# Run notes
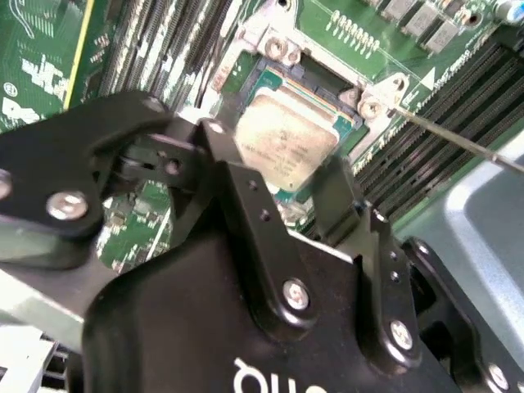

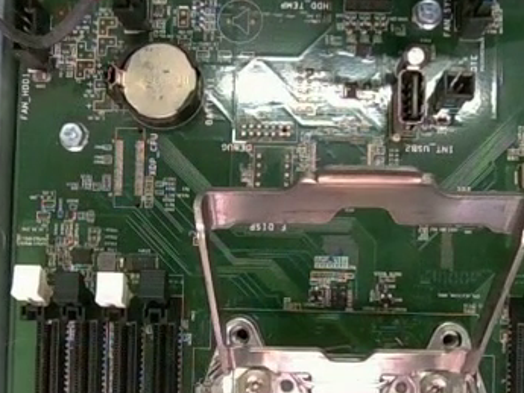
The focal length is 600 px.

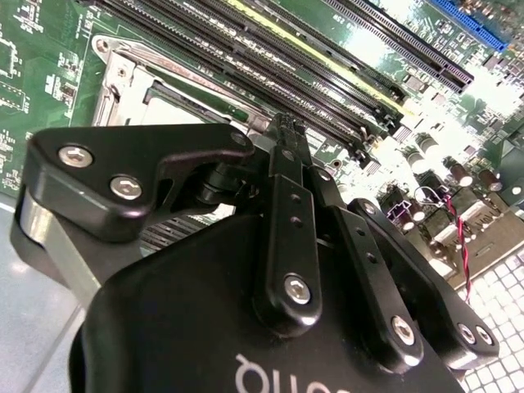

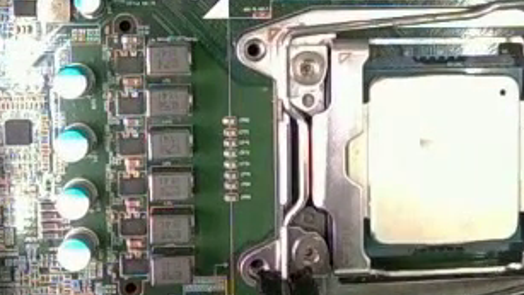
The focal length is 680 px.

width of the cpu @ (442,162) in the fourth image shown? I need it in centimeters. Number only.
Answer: 4
